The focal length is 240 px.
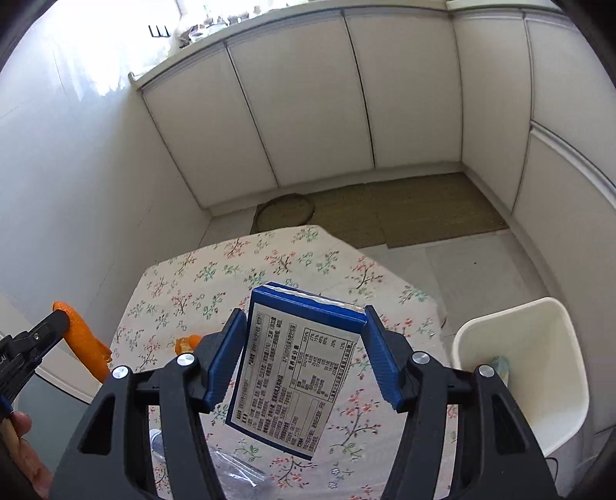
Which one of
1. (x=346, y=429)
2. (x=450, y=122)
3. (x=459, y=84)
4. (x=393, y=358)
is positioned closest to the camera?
(x=393, y=358)

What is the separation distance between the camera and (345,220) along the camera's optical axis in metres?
0.84

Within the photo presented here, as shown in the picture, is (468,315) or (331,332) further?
(468,315)

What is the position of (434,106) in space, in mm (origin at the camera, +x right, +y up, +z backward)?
(488, 550, -652)

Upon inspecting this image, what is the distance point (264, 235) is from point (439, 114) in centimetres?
79.8

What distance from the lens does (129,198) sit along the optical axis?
0.62m

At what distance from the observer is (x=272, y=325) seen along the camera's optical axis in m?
0.11

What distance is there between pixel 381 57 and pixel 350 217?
607 mm

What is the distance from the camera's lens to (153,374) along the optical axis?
2.64 inches

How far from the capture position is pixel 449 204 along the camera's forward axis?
2.485 feet

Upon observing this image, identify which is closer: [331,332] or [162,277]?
[331,332]

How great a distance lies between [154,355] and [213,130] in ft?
2.60

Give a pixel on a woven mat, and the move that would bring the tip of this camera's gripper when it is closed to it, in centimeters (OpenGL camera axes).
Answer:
(385, 212), offset (29.8, 19.1, -69.0)

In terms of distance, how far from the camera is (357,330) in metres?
0.10

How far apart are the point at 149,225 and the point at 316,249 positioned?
65.5 cm

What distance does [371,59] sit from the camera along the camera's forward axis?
564mm

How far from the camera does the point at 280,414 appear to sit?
4.32 inches

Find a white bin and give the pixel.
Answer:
[528,365]

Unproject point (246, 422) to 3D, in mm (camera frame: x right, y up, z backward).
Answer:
(-34, -101, -114)
